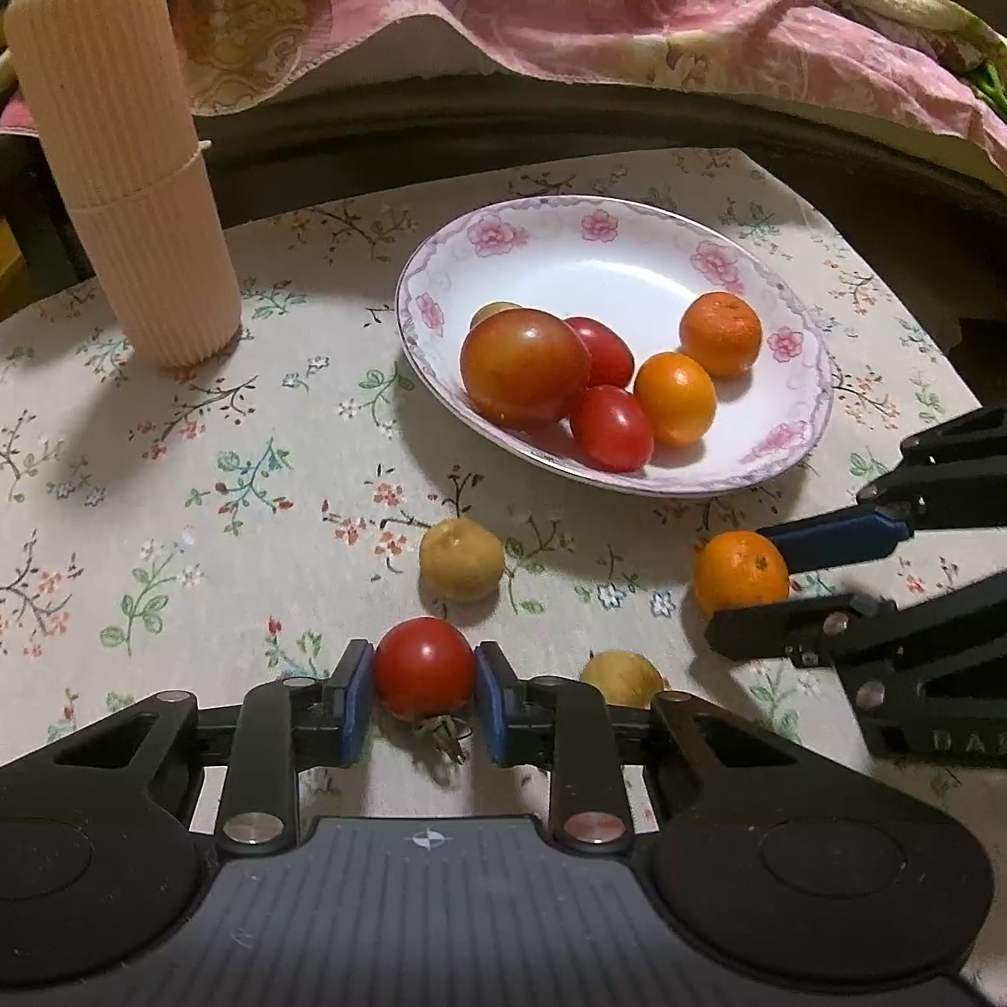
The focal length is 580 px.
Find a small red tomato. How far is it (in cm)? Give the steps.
Pixel: (422, 676)
Edges: (414, 617), (433, 716)
Size in the image = √((433 - 414)² + (716 - 617)²) = 101 px
Real size ≈ 2.6 cm
Depth = focal length × real size / size in the image = 580 × 2.6 / 101 = 14.9 cm
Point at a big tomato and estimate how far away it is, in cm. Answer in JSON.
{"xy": [523, 366], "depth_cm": 17.4}
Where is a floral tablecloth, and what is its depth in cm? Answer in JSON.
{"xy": [118, 496], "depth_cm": 21.1}
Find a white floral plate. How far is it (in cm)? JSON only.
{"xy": [584, 256], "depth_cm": 26.4}
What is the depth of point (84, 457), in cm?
22.3
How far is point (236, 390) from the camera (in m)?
0.241
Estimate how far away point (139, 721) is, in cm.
8.4
